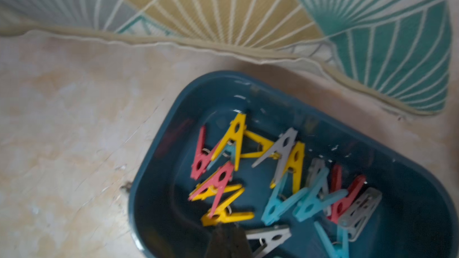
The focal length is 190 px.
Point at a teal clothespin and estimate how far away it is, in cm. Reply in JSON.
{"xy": [337, 250], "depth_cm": 19.6}
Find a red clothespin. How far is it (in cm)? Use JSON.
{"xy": [339, 208], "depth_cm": 20.1}
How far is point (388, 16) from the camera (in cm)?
10.8
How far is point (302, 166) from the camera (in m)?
0.212
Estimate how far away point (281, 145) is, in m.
0.195
